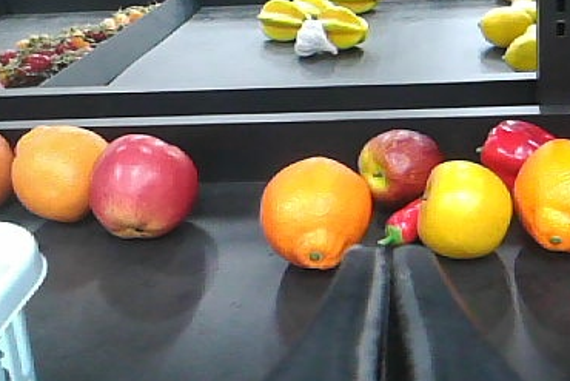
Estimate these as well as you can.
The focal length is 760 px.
Which way does the dark red apple at <398, 159> travel if it's shoved outward, away from the photo's middle, right or left? -> Right.
If the photo were rotated 90 degrees clockwise, would the brighter red apple at <145, 179> appear above or below the orange fruit at <316, 205>? -> Above.
Scanning the image left to right, which of the orange fruit at <316, 205> or the brighter red apple at <145, 179> would the arm reach last? -> The orange fruit.
